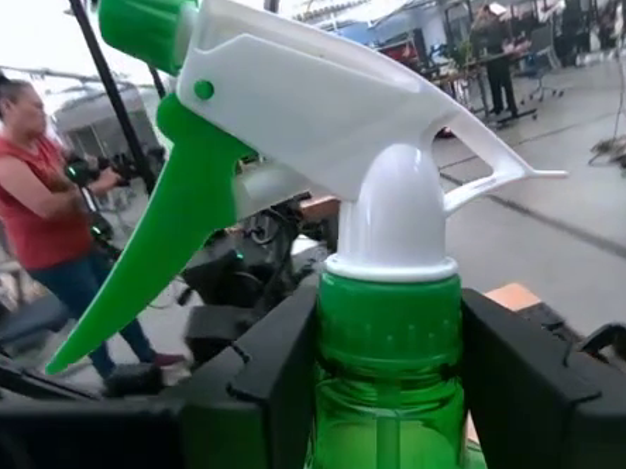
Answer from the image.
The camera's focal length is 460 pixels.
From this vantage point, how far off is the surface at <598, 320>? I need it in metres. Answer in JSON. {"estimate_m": 1.892}
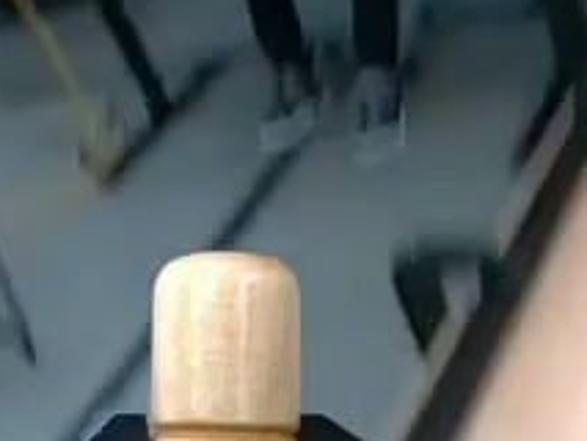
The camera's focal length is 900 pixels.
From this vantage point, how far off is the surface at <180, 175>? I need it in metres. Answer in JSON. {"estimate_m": 2.786}
